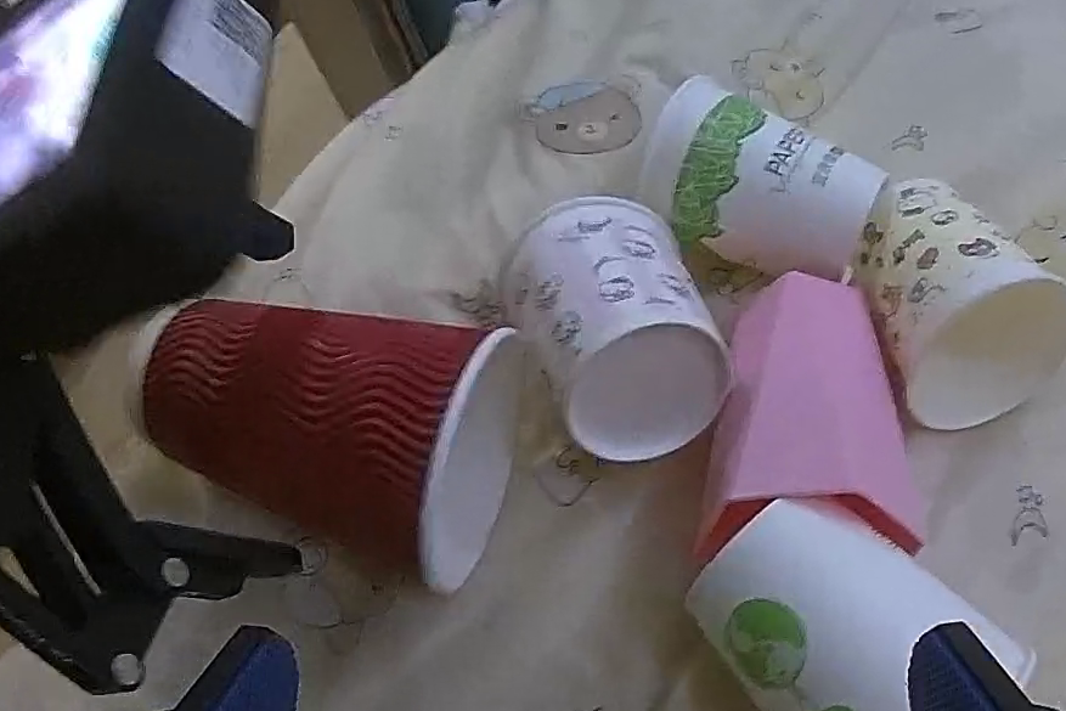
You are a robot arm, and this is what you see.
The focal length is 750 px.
Q: If I crop a thin strip at a time from the left side, which of the pink cup at <811, 425> or the kitty-print cup at <608, 305> stays in the picture longer?
A: the pink cup
Q: If a tracker's offset is estimated x minus true x (rightward positive), and it put the estimate on the pink cup at <811, 425> when the truth was the kitty-print cup at <608, 305>, is the offset negative or positive?
A: positive
